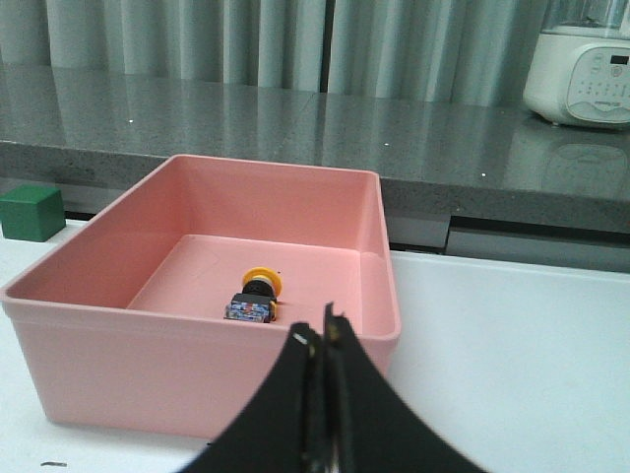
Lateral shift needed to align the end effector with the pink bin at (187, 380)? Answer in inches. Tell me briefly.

Best guess: 3.2 in left.

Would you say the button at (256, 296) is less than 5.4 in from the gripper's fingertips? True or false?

False

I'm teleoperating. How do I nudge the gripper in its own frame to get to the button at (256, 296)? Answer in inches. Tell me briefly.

It's 2.1 in left, 5.4 in down and 11.1 in forward.

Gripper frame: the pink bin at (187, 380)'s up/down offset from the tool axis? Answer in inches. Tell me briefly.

Nudge it 4.9 in down.

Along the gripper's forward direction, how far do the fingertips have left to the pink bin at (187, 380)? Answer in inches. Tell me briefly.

5.9 in.

